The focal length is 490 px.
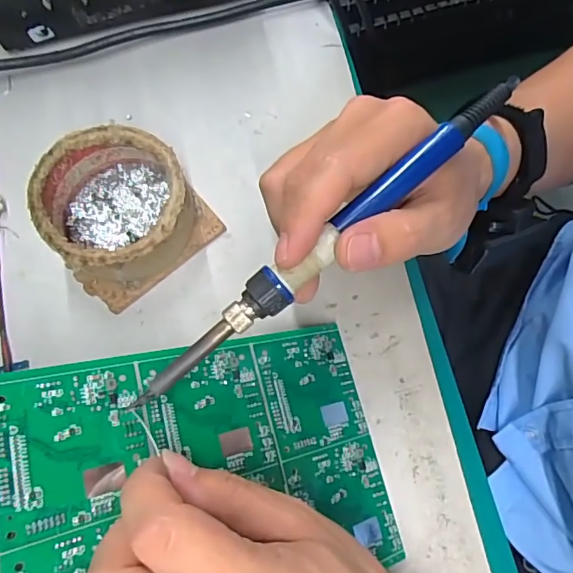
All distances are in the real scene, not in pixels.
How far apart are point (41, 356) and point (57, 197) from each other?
96 millimetres

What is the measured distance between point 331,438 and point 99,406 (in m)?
0.119

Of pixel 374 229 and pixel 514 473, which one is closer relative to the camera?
pixel 374 229

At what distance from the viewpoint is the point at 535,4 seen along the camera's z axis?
0.545 meters

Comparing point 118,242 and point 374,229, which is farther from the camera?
point 118,242

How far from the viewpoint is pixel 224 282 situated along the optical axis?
0.985 ft

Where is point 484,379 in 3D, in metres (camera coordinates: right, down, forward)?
(0.178, 0.084, 0.438)

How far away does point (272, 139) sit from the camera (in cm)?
32.2

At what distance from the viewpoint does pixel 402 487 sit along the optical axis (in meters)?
0.266

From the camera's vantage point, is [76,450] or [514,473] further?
[514,473]

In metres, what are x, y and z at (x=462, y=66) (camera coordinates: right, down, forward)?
(0.230, -0.288, 0.636)

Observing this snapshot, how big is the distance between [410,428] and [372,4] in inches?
18.60

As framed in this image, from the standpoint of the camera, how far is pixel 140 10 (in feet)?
1.084

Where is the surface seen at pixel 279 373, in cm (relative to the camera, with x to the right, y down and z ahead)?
(-0.4, 4.6, 25.6)

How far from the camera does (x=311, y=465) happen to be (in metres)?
0.246

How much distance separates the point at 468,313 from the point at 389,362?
0.201 metres

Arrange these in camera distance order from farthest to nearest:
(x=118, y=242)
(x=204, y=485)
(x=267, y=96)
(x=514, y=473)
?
(x=514, y=473) > (x=267, y=96) > (x=118, y=242) > (x=204, y=485)

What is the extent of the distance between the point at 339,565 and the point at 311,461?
74 mm

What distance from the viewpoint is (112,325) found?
29.2 cm

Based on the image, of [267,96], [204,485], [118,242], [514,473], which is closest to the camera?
[204,485]

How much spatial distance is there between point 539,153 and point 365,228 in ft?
0.539

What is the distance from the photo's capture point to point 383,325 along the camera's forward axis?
0.955ft

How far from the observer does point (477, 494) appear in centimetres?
27.0
